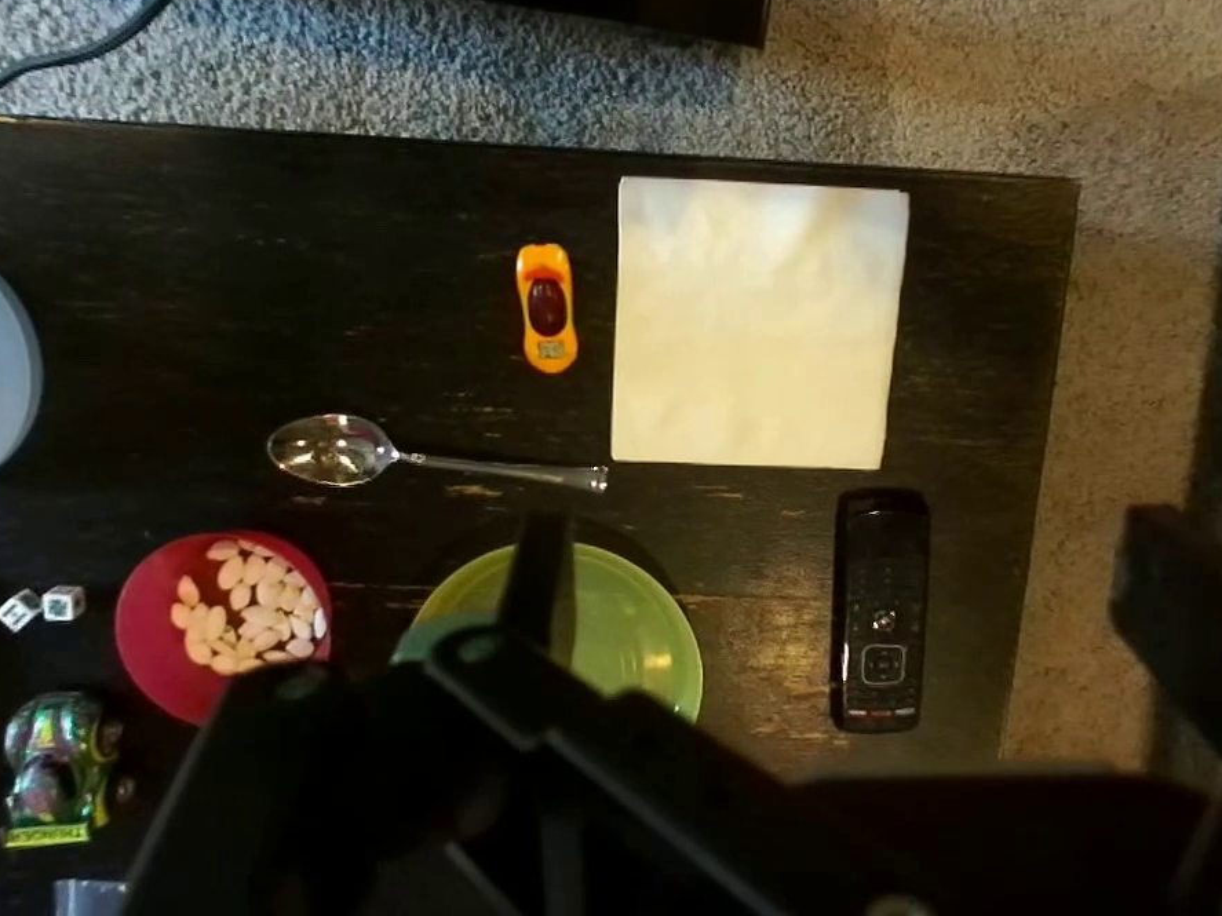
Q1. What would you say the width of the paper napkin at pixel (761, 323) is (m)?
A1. 0.167m

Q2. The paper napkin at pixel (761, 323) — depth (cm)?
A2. 59.5cm

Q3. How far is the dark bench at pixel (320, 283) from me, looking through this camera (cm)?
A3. 58.0cm

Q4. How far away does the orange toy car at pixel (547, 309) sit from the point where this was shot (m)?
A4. 0.583m

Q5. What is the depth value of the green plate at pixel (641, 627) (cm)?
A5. 63.0cm

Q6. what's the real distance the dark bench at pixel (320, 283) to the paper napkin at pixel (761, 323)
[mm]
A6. 256mm

